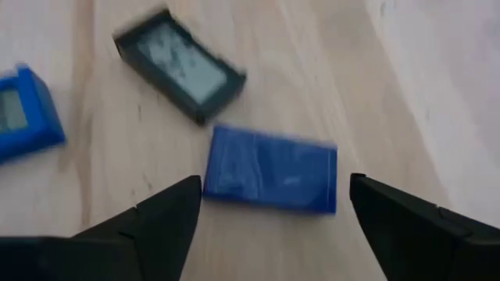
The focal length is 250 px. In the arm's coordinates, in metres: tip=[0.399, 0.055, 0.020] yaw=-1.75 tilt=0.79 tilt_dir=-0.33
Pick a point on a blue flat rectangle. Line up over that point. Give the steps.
Blue flat rectangle: at (269, 168)
Where the gripper would land: (272, 188)
Gap right in the image ≈ -0.001 m
Gap up in the image ≈ 0.009 m
Image right, in the arm's axes = (cos(yaw), sin(yaw)) = (cos(-1.75), sin(-1.75)) = (-0.178, -0.984)
Image up, in the arm's axes = (-sin(yaw), cos(yaw)) = (0.984, -0.178)
Move = gap right × image right + gap up × image up = -0.001 × (-0.178, -0.984) + 0.009 × (0.984, -0.178) = (0.009, -0.001) m
Goal = tip + move = (0.399, 0.055) + (0.009, -0.001) = (0.408, 0.054) m
Length of the move = √(0.009² + (-0.001)²) = 0.009 m
Lined up already (within 0.02 m)? 0.009 < 0.02, so yes
